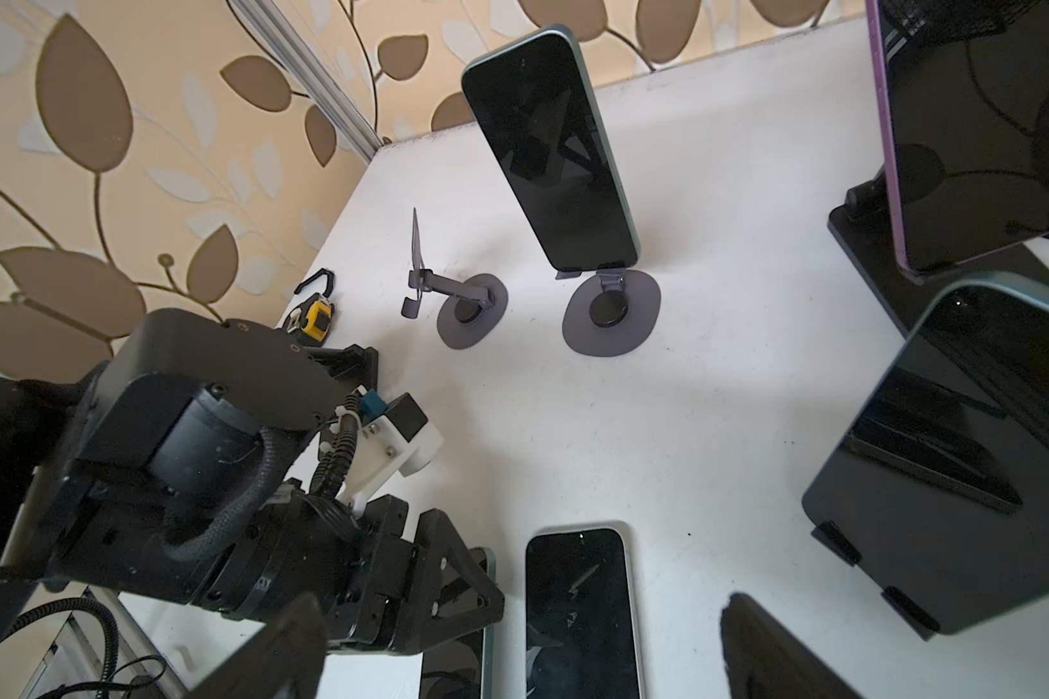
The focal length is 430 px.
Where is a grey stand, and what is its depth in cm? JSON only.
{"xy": [616, 301], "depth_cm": 35.9}
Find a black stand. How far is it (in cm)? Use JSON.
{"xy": [859, 222], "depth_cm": 29.3}
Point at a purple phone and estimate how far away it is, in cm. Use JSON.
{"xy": [982, 68], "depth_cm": 18.4}
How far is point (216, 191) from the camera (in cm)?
61.4
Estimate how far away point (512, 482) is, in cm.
33.6
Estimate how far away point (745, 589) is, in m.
0.239
